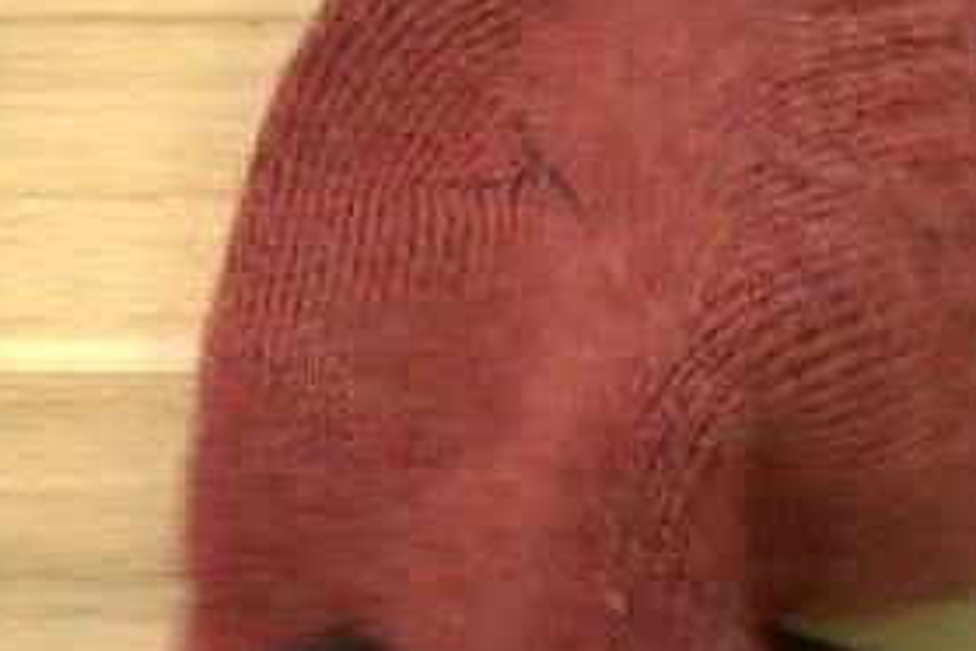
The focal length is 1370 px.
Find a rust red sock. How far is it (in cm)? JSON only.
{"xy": [645, 330], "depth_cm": 9.1}
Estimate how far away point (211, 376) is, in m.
0.107
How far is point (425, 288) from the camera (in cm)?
10.8
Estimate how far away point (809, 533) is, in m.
0.092
